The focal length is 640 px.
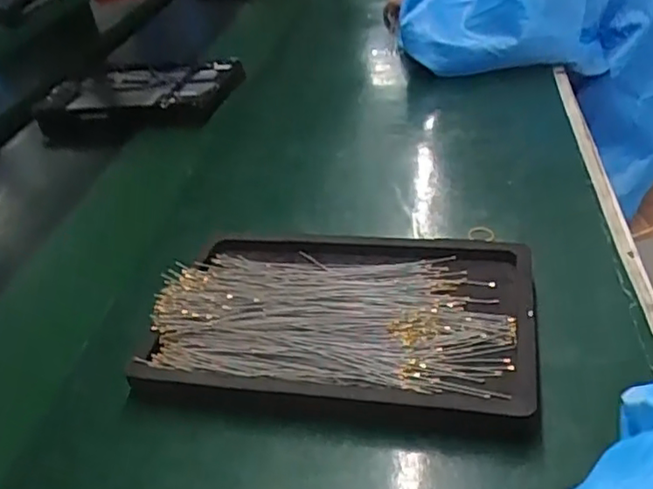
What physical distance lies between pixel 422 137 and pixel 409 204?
0.14 m

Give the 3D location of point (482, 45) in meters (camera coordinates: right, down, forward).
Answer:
(0.181, -0.232, 0.741)

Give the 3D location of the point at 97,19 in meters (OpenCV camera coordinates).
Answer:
(-0.650, -0.639, 1.803)

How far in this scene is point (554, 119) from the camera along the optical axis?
2.100 feet

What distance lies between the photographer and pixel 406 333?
0.40m

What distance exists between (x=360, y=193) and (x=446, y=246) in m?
0.13

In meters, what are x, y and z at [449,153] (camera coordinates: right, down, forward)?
(0.119, -0.088, 0.615)

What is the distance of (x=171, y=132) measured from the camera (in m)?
0.74

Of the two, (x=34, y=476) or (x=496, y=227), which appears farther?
(x=496, y=227)

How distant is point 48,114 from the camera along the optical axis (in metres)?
0.80

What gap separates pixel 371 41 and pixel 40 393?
760 millimetres

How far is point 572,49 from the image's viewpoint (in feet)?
2.43

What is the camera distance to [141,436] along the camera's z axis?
382 mm

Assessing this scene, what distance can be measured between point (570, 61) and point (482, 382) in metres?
0.52

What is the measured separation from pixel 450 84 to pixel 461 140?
0.552 ft

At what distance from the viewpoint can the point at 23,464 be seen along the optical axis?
38.3 centimetres

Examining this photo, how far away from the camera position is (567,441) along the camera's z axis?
0.34m

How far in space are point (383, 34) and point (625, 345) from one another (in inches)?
28.92

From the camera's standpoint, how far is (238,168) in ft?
2.12

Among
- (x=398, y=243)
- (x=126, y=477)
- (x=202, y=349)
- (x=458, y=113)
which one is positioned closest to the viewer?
(x=126, y=477)

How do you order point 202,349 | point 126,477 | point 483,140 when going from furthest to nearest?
point 483,140, point 202,349, point 126,477

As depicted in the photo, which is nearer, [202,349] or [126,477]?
[126,477]

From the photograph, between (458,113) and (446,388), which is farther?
(458,113)
